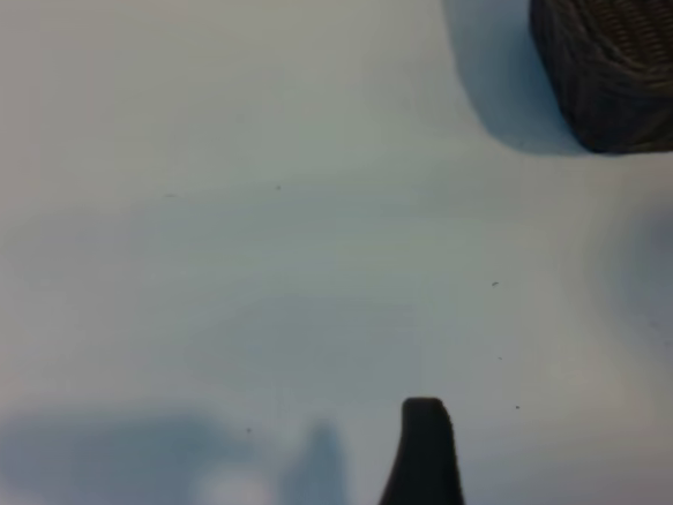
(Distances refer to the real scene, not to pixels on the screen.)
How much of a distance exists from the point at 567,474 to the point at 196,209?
9.80 inches

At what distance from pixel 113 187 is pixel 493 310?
0.784ft

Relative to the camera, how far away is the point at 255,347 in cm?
32.3

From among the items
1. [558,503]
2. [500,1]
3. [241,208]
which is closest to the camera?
[558,503]

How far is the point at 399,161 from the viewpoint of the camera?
385 mm

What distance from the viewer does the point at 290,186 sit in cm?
37.3

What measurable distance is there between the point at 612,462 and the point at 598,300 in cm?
8.9

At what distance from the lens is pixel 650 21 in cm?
43.2

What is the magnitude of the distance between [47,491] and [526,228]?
0.292 metres

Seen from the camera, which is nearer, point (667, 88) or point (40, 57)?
point (667, 88)

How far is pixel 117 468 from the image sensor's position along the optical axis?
292mm

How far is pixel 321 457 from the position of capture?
29.8 cm

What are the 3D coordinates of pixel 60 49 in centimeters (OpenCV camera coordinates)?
(-19.4, -14.4, 42.2)

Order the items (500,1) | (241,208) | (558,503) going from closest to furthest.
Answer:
(558,503) → (241,208) → (500,1)

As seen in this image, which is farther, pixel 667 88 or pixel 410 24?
pixel 410 24

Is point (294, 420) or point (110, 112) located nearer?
point (294, 420)

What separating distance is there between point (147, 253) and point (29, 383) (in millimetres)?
90

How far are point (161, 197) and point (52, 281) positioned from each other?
77 millimetres

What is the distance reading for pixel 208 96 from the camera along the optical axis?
406 mm

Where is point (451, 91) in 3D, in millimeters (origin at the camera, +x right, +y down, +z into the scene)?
(81, -113, 416)

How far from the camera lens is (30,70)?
41.1cm

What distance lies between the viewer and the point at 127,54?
16.59 inches

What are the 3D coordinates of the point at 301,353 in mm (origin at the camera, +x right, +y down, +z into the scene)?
(-19, 54, 322)
